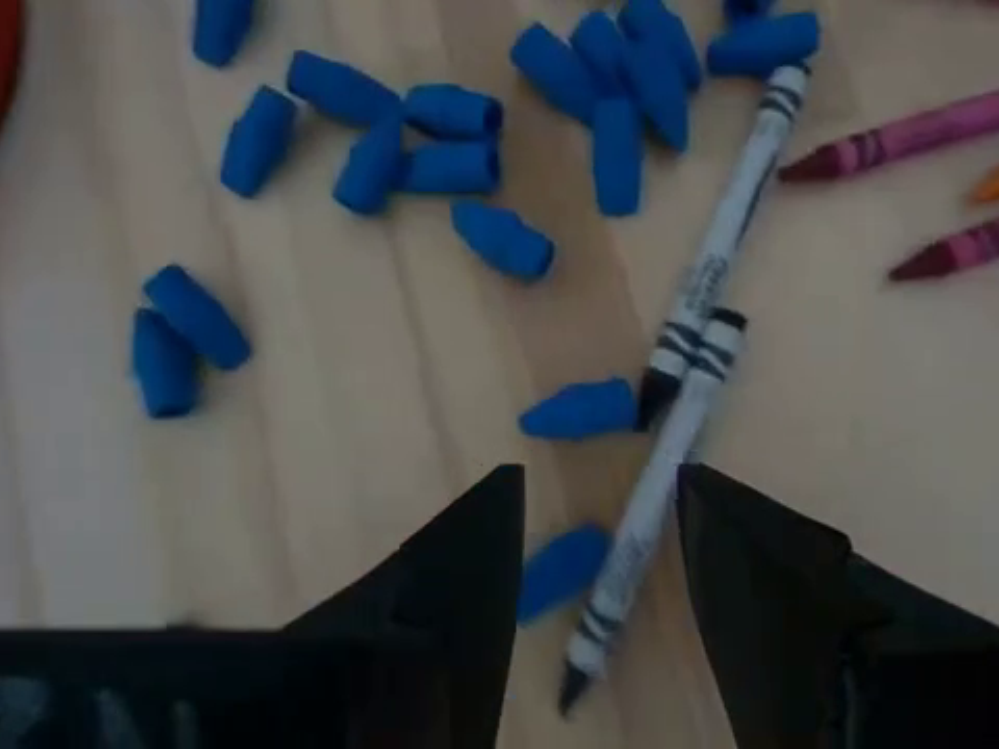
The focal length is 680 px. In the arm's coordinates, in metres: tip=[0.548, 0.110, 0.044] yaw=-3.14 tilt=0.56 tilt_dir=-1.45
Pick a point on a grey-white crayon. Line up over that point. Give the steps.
Grey-white crayon: pixel (637, 529)
Spot straight below the gripper: (614, 504)
Gap right in the image ≈ 0.004 m
Gap up in the image ≈ -0.005 m
Image right, in the arm's axes = (cos(yaw), sin(yaw)) = (cos(-3.14), sin(-3.14)) = (-1.000, -0.002)
Image up, in the arm's axes = (-sin(yaw), cos(yaw)) = (0.002, -1.000)
Move = gap right × image right + gap up × image up = 0.004 × (-1.000, -0.002) + (-0.005) × (0.002, -1.000) = (-0.004, 0.005) m
Goal = tip + move = (0.548, 0.110) + (-0.004, 0.005) = (0.544, 0.115) m
Length of the move = √((-0.004)² + 0.005²) = 0.006 m
Lined up to begin with (within 0.02 m)? 0.006 < 0.02, so yes
